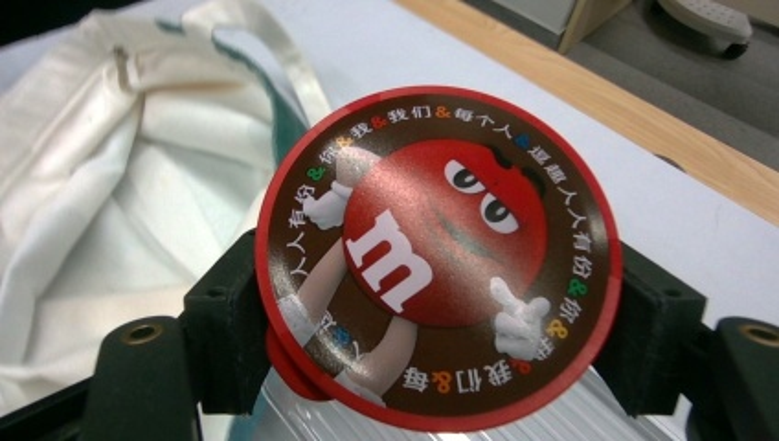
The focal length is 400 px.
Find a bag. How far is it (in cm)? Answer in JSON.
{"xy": [149, 124], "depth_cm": 32.0}
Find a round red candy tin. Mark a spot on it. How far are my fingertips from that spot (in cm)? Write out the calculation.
Where the fingertips would meet: at (420, 243), depth ≈ 11.2 cm
Round red candy tin: at (440, 267), depth ≈ 7.3 cm
Ahead = object depth − fingertip depth = 7.3 − 11.2 = -3.9 cm
Right of the fingertips ≈ 0.1 cm
Down from the fingertips ≈ 0.2 cm
Distance = √(ahead² + right² + down²) = √((-3.9)² + 0.1² + 0.2²) = 3.9 cm
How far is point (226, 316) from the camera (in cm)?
6.6
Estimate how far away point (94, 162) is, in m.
0.298
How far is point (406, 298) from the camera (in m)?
0.071
